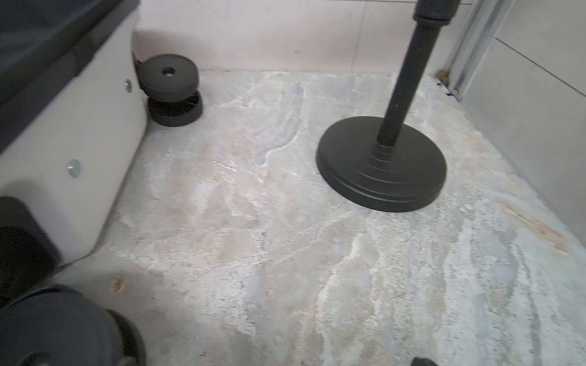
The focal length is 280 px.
> Am I right that the white shell @ (92,154) is closer to the camera than the black wheel @ (45,362), or not? True or false?
false
> So how much further back is point (538,213) than point (33,325), then? Report lengths in millimeters.
141mm
> camera to point (72,313) distance pls
Report lengths in millimeters.
118mm
> how far point (150,328) from the white shell @ (92,154)
Report lengths in millimeters.
116mm
> From this vantage point, how far off is point (416,13)? Report lengths in millimeters.
200mm
> What's the camera's distance to point (409,341)? Report lengths in millimeters.
164mm
> Report the point-to-point distance between point (416,13) and the black wheel @ (45,362). Report lengths in millimeters.
271mm
